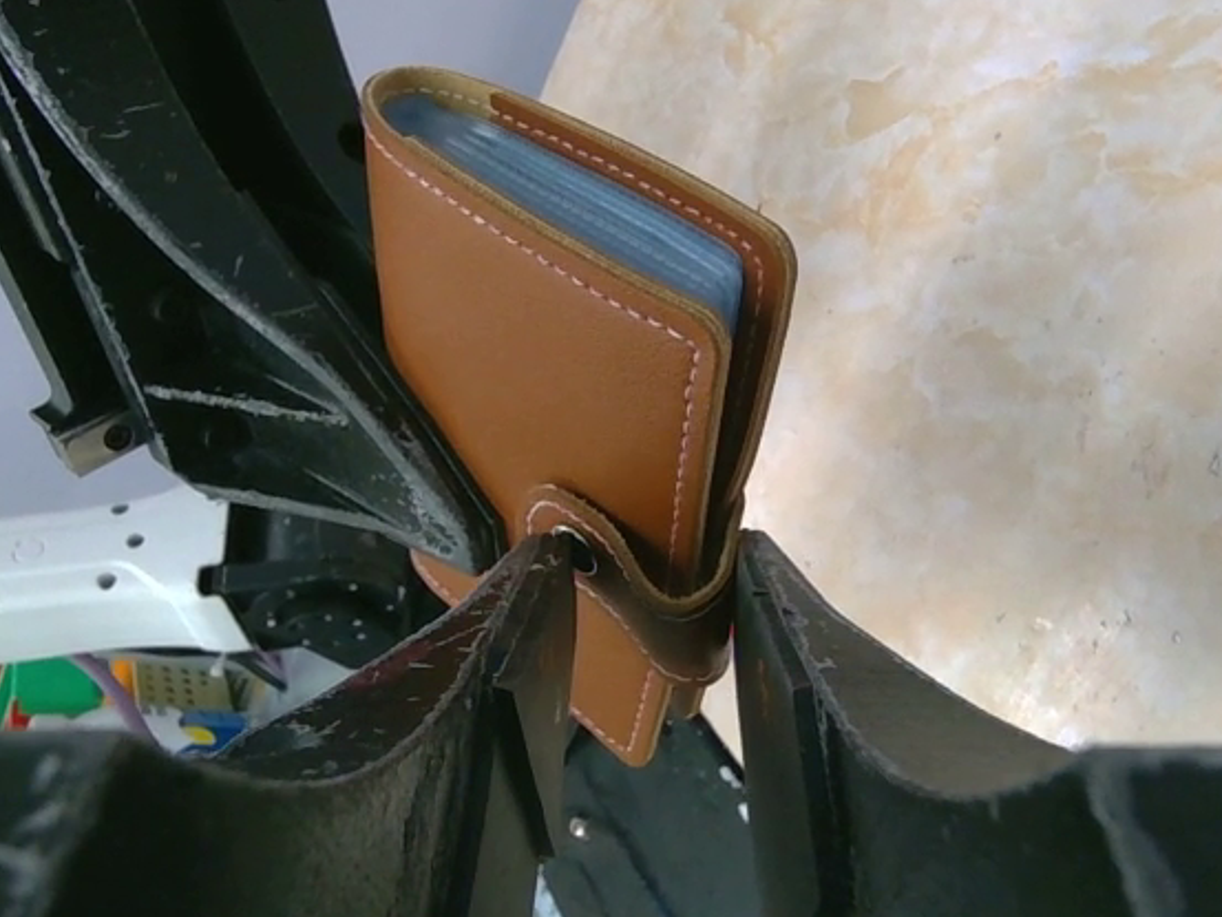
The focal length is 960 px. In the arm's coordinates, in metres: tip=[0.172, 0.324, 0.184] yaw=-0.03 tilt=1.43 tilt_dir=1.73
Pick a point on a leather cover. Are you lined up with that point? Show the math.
Leather cover: at (604, 445)
Where the gripper would land if lowered vertically: (646, 551)
Error right in the picture: about 0.012 m (measured in the arm's xy plane; from this camera angle, the point appears left of the landing spot)
Error up in the picture: about 0.009 m
Picture right, in the arm's axes = (cos(yaw), sin(yaw)) = (cos(-0.03), sin(-0.03)) = (1.000, -0.030)
Picture up, in the arm's axes = (-sin(yaw), cos(yaw)) = (0.030, 1.000)
Move = error right * picture right + error up * picture up = 0.012 * (1.000, -0.030) + 0.009 * (0.030, 1.000) = (0.012, 0.009) m
Goal = tip + move = (0.172, 0.324) + (0.012, 0.009) = (0.184, 0.333) m
Distance to move = sqrt(0.012^2 + 0.009^2) = 0.015 m
Lined up (within 0.02 m)? 0.015 < 0.02, so yes
